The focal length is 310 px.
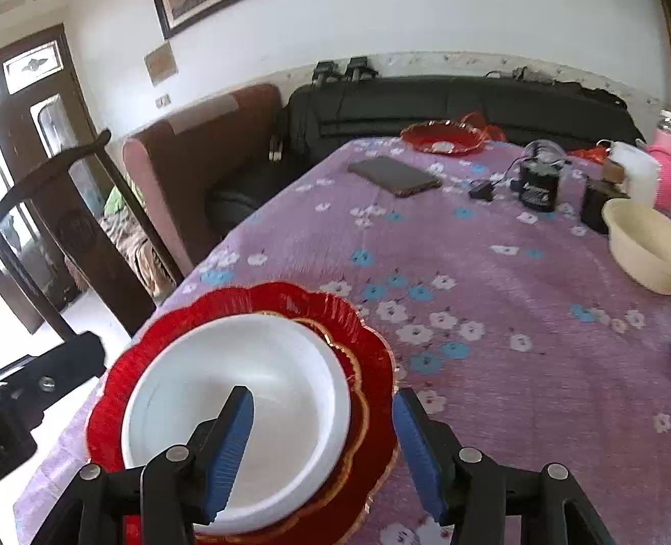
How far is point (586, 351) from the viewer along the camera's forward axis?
7.05 inches

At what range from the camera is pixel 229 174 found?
1.381 metres

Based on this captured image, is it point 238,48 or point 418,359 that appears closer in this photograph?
point 418,359

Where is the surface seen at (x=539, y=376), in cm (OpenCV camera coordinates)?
(14.4, 6.7, 17.6)

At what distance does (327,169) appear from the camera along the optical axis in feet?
1.719

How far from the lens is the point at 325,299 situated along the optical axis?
0.207m

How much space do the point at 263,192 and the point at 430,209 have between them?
102.2cm

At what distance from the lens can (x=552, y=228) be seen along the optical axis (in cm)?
30.8

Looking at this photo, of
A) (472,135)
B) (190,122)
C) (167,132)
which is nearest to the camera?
(472,135)

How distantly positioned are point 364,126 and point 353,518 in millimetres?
1515

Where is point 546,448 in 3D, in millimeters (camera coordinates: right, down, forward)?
(131, 101, 136)

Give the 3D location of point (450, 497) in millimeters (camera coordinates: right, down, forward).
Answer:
(28, 50, 54)

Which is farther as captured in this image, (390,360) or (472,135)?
(472,135)

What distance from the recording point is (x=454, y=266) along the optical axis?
0.921 feet

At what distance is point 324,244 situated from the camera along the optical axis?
335 mm

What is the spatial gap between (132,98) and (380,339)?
2941 millimetres

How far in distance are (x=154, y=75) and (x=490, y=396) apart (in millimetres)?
2723

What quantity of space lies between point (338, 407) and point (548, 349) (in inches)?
6.67

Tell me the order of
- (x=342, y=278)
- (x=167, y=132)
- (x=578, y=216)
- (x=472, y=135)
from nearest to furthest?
(x=342, y=278) < (x=578, y=216) < (x=472, y=135) < (x=167, y=132)

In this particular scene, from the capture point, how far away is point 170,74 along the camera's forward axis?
5.717 feet

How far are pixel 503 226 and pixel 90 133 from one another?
11.247 ft

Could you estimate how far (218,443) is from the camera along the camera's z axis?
7.4 cm

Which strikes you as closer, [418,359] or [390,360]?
[390,360]
